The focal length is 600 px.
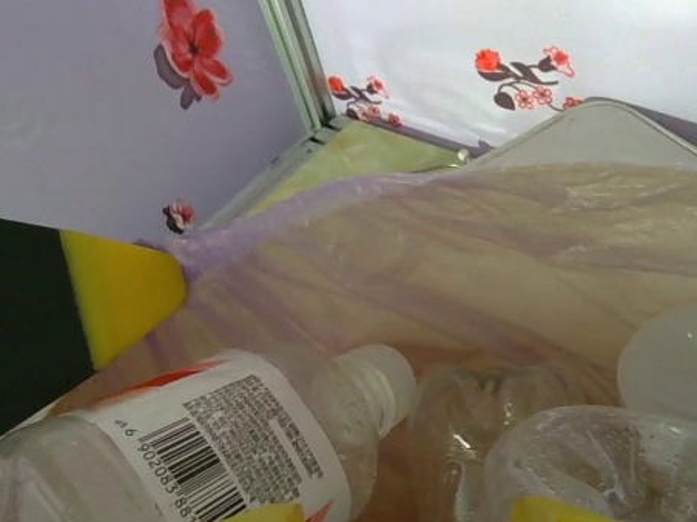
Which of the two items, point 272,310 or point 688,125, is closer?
point 272,310

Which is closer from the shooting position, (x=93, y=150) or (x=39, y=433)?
(x=39, y=433)

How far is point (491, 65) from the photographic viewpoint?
577mm

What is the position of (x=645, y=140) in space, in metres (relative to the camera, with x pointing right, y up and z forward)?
(0.237, 0.096, 0.466)

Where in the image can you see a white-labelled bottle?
[215,448]

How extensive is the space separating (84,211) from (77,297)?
0.541 m

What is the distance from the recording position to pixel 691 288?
0.175 meters

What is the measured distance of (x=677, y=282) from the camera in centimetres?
17.6

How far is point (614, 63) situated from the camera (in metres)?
0.486

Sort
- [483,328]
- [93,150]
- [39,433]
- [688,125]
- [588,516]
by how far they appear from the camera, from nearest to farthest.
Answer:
[588,516] < [39,433] < [483,328] < [688,125] < [93,150]

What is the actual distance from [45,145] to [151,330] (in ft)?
1.617

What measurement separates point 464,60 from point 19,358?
539 millimetres

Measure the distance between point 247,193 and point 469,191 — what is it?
23.85 inches

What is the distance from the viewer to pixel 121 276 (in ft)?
0.529

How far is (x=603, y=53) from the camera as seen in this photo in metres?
0.487

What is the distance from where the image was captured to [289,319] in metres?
0.188

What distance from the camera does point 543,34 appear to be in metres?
0.515

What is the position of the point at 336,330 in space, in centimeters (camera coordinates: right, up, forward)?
(-0.3, -2.2, 19.2)
